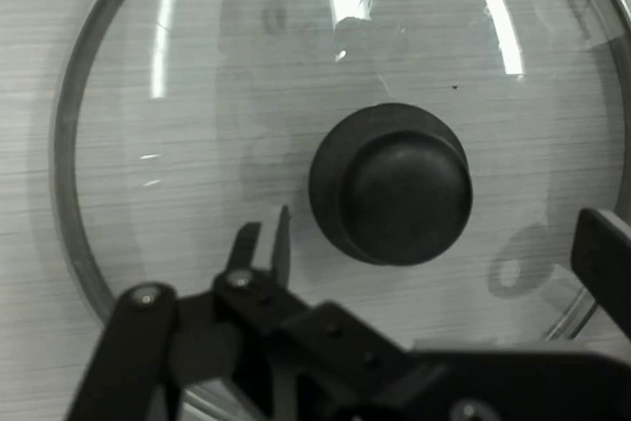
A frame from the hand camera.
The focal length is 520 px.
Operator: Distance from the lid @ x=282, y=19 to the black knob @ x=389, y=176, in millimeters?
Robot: Roughly 86 millimeters in a straight line.
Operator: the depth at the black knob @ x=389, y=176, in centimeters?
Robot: Close to 16.4 centimeters.
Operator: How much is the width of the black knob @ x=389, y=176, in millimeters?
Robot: That'd be about 57 millimeters.
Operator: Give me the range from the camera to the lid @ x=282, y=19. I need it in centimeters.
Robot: Roughly 20.9 centimeters.
